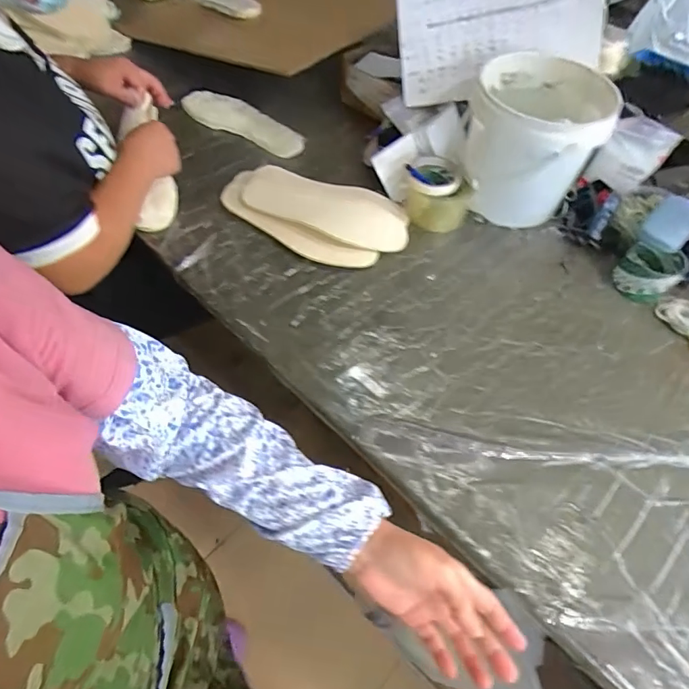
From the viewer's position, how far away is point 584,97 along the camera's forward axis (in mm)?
775

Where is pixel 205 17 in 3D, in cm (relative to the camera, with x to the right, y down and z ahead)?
(-33.1, -77.7, 112.3)

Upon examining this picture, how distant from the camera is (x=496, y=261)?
772mm

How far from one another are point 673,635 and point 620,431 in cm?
22.5

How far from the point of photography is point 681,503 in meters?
0.557

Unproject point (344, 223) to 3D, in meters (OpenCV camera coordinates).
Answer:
(-0.001, -0.189, 0.740)

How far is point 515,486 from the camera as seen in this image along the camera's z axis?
56.2 cm

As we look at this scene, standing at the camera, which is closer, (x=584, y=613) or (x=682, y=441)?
(x=584, y=613)

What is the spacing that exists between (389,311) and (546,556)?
0.363 m

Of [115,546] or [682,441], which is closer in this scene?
[115,546]

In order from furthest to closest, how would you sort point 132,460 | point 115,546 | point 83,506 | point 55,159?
point 55,159 → point 132,460 → point 115,546 → point 83,506

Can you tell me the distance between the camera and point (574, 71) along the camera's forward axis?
73.5 cm

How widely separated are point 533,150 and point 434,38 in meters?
0.312

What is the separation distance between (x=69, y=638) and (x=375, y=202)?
713 millimetres

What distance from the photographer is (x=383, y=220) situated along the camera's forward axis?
76.2 cm

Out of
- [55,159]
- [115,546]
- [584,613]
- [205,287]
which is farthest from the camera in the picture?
[205,287]

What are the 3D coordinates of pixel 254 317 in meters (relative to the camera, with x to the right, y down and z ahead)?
(-0.127, -0.039, 0.672)

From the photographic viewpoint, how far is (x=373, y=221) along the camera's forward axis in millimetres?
749

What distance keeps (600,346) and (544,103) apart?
432 mm

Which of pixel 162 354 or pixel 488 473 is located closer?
pixel 162 354

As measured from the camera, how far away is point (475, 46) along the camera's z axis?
2.714 feet

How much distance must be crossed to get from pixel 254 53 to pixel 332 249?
2.279 feet

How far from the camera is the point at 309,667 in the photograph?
1066 millimetres
